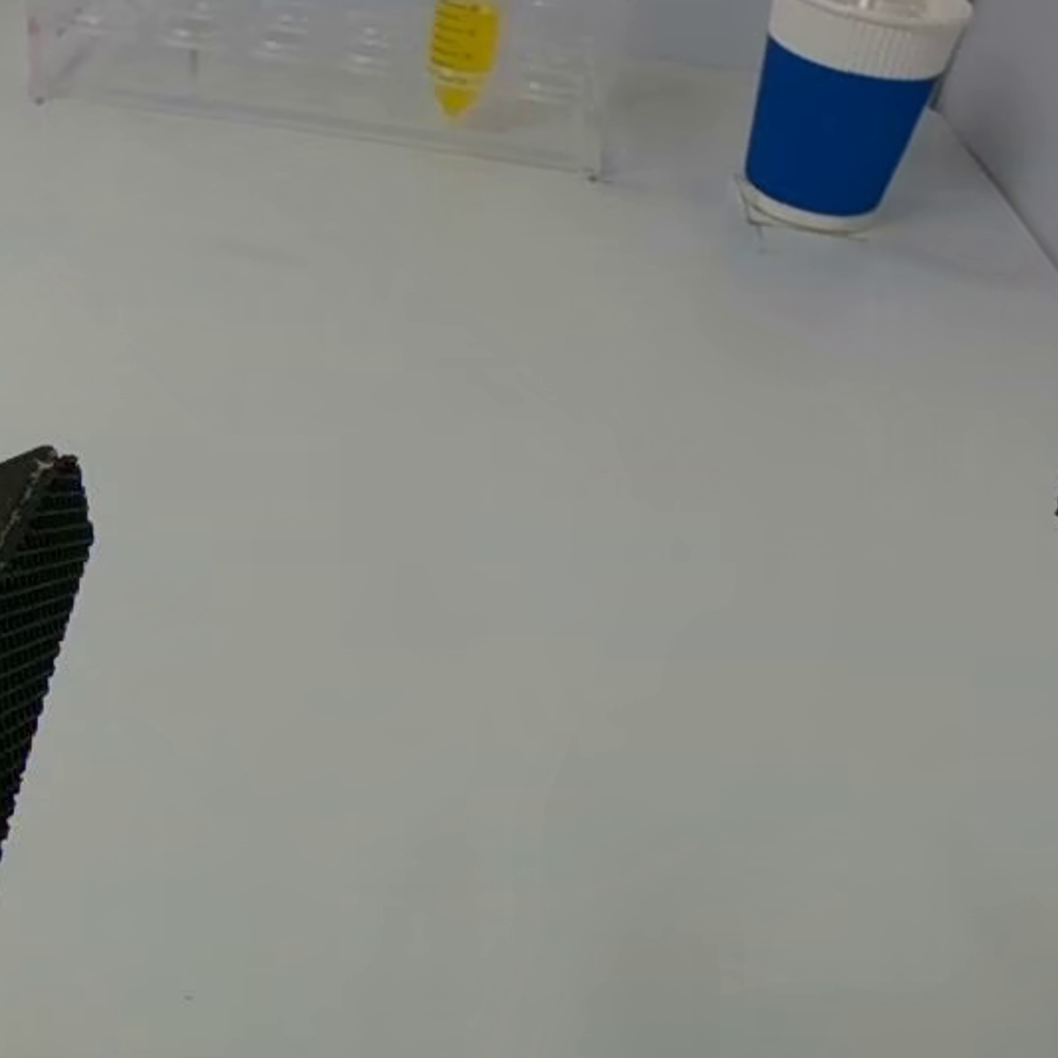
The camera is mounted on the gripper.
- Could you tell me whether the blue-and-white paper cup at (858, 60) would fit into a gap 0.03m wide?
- no
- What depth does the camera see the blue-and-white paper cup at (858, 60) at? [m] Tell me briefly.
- Somewhere near 0.479m.
